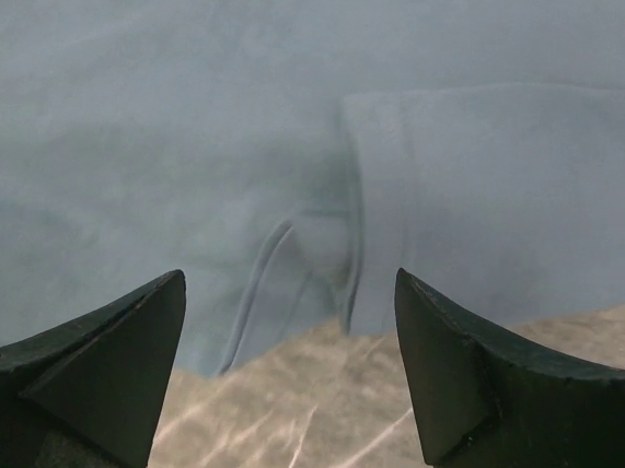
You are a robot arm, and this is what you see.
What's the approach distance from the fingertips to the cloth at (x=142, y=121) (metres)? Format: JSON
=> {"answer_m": 0.089}
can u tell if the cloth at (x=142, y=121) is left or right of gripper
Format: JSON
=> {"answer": "left"}
